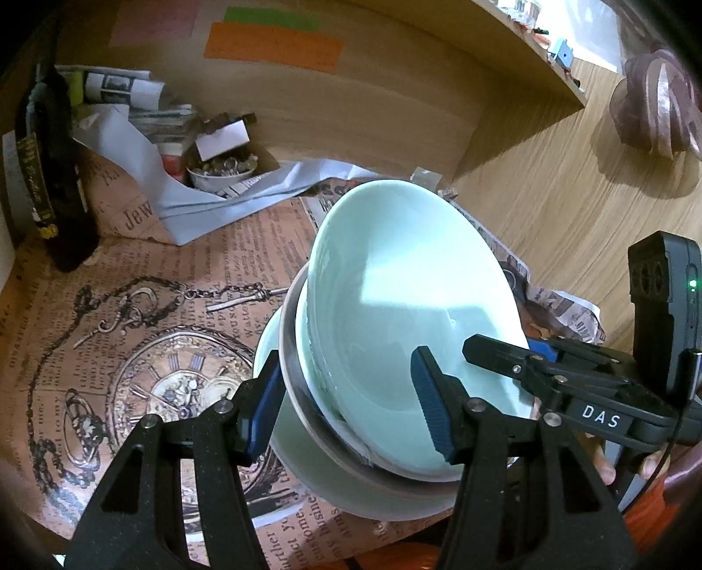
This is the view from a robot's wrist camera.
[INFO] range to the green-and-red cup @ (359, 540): not in the image
[INFO] pale green plate visible: true
[INFO] the surface at (247, 487) z-depth: 12 cm
[INFO] the surface at (362, 451) / the surface at (451, 439) distance: 4 cm
